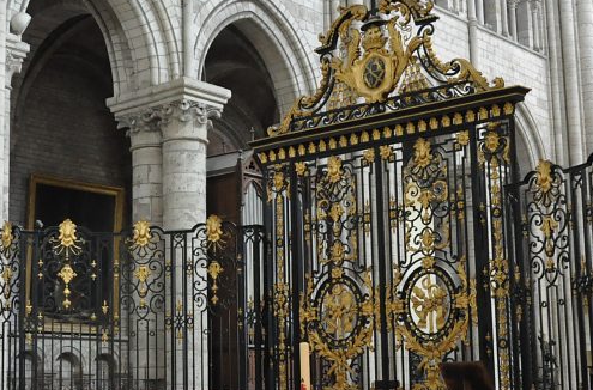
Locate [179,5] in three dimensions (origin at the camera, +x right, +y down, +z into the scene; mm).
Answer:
(-1866, -3016, 18343)

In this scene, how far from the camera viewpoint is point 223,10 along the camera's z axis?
19.2m

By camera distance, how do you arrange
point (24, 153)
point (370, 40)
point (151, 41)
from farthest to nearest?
point (24, 153)
point (151, 41)
point (370, 40)

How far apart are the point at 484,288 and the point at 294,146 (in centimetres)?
292

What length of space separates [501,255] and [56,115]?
15.5 metres

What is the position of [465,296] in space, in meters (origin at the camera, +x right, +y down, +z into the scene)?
(1.64, 0.98, 11.02)

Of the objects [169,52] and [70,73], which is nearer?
[169,52]

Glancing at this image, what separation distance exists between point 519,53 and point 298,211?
1629cm

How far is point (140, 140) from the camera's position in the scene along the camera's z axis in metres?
18.5

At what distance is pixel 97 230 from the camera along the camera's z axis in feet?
77.8

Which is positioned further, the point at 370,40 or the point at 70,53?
the point at 70,53

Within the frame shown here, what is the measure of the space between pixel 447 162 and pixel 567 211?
1.34 m

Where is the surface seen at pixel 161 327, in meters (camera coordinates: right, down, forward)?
(-2.27, 2.22, 19.05)

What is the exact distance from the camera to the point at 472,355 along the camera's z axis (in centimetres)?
1100

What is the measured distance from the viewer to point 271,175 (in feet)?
42.5

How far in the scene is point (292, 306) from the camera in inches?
487

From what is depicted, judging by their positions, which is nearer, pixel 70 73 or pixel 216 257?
pixel 216 257

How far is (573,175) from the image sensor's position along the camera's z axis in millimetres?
10692

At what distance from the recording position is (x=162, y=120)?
18132 mm

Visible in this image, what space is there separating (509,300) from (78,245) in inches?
222

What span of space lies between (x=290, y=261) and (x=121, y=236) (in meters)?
2.39

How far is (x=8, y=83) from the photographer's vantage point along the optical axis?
15.6 meters

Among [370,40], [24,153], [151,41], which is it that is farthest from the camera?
[24,153]
